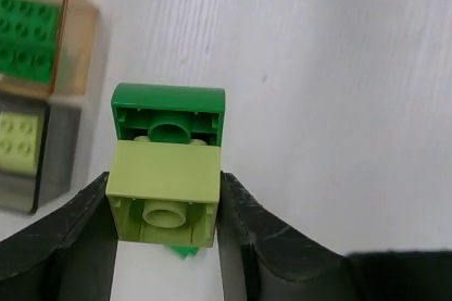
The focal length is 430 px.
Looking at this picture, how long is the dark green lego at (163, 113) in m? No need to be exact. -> 0.03 meters
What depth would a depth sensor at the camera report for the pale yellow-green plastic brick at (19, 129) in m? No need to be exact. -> 0.33 meters
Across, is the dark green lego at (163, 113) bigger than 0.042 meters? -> Nope
